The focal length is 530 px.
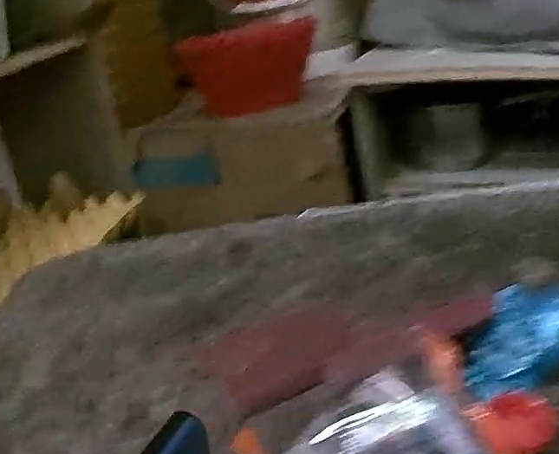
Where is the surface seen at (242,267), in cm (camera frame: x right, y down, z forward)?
(-2.9, 3.0, 40.5)

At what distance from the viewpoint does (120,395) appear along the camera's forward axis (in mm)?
312

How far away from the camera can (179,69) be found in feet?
3.311

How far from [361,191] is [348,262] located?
49.6 cm

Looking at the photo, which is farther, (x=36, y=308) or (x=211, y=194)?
(x=211, y=194)

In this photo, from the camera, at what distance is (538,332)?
233mm

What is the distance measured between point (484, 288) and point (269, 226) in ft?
0.617

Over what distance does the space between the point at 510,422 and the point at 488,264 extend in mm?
165

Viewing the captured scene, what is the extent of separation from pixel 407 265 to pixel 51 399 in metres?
0.263

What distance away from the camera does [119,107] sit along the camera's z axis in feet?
2.772

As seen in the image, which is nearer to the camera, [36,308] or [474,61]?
[36,308]

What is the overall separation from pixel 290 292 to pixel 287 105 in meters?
0.510

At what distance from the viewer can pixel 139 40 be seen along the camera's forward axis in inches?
35.65

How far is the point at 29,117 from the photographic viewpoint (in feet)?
2.735

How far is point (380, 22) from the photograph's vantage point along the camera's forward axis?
3.074ft

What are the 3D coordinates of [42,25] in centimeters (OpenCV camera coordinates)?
(-38.4, -30.7, 73.5)

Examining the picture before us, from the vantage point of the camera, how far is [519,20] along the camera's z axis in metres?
0.748

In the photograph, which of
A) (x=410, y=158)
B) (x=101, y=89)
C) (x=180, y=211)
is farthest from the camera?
(x=410, y=158)

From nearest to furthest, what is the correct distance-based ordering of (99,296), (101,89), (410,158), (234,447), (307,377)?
1. (234,447)
2. (307,377)
3. (99,296)
4. (101,89)
5. (410,158)

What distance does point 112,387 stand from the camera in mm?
320

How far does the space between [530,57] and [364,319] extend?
607mm

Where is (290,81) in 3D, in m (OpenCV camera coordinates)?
(0.011, -0.226, 0.817)

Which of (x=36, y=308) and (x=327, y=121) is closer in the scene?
(x=36, y=308)
